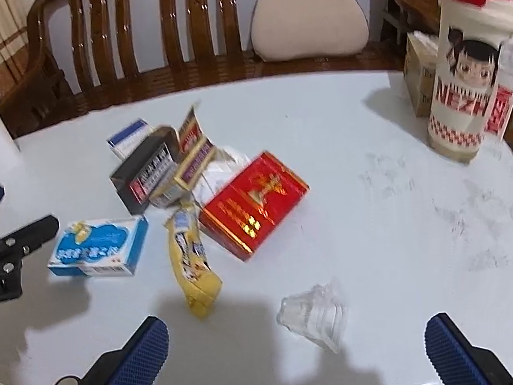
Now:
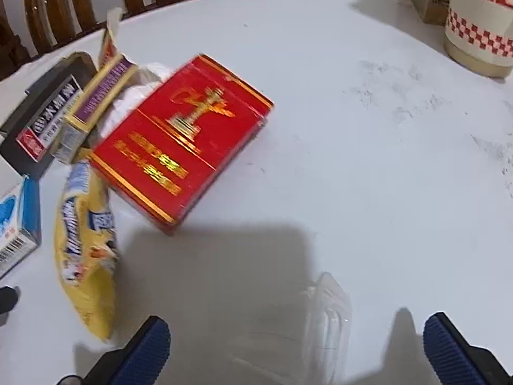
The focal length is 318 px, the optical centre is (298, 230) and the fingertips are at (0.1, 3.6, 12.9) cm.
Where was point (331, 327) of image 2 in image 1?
[337, 313]
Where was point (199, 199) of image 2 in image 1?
[263, 241]
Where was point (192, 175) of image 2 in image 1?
[262, 227]
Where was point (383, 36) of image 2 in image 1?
[383, 131]
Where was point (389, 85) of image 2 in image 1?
[383, 172]
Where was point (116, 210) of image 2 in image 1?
[204, 243]
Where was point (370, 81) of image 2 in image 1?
[371, 169]
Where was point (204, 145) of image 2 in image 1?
[269, 210]
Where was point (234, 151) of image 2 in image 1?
[285, 214]
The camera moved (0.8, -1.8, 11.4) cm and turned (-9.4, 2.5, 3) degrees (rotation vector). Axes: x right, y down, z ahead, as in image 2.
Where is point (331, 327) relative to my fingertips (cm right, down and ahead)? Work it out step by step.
Same point in image 1: (337, 313)
Lens distortion: small
Without the rotation = (337, 313) rotated by (9.4, -2.5, -3) degrees = (325, 257)
Parallax in y = 257 - 327 = -70 px
Pixels from centre = 257 - 230 = 27 px
Depth = (focal length · move down - pixels from centre · move ahead) / parallax = (318 · (-1.8) - 27 · 11.4) / (-70) = (-572.4 - 307.8) / (-70) = -880.2 / (-70) = 12.6 cm
Right of the camera ≈ 1.4 cm
Down from the camera ≈ 4.0 cm
From the fingertips = (right, down, depth) - fingertips = (1.4, 4.0, 12.6) - (0.1, 3.6, 12.9) = (1.3, 0.4, -0.3) cm
Between the fingers? yes
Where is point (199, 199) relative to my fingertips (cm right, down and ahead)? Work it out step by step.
Same point in image 1: (263, 241)
Lens distortion: small
Without the rotation = (263, 241) rotated by (9.4, -2.5, -3) degrees = (248, 191)
Parallax in x = 248 - 199 = 49 px
Pixels from centre = 248 - 298 = -50 px
Depth = (focal length · move right - pixels from centre · move ahead) / parallax = (318 · 0.8 - (-50) · 11.4) / 49 = (254.4 - (-570)) / 49 = 824.4 / 49 = 16.8 cm
Right of the camera ≈ -5.5 cm
Down from the camera ≈ -1.7 cm
From the fingertips = (right, down, depth) - fingertips = (-5.5, -1.7, 16.8) - (0.1, 3.6, 12.9) = (-5.6, -5.3, 3.9) cm
Between the fingers? no
